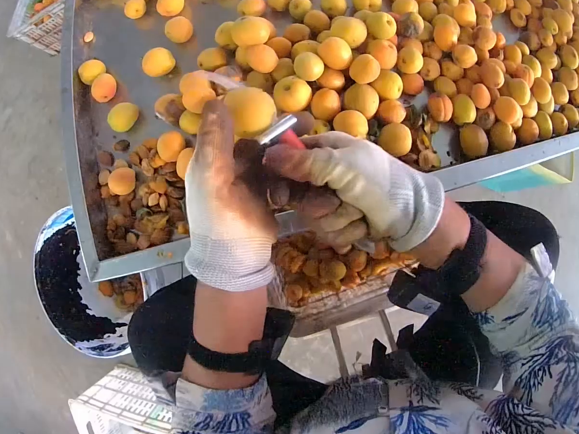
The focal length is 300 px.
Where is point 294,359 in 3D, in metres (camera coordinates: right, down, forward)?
(0.024, 0.412, 0.794)

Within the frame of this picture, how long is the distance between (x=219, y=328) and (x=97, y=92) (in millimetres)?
391

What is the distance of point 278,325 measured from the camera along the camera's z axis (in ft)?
0.95

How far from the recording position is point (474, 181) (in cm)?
30.3

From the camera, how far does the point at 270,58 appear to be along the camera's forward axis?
0.32m

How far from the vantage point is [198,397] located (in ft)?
0.76

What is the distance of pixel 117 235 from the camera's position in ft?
1.19

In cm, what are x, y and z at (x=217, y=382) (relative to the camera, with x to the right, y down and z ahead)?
(-6.2, 15.1, 23.2)

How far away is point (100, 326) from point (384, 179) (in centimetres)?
70.6

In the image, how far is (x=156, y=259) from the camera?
0.32 metres

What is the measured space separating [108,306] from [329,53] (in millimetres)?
731

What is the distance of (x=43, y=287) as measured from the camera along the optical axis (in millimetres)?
469

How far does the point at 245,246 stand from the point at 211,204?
4.0 cm

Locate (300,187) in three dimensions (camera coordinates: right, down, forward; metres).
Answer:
(0.009, -0.022, 0.224)

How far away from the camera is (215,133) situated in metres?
0.19

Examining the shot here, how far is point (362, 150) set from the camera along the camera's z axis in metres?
0.20
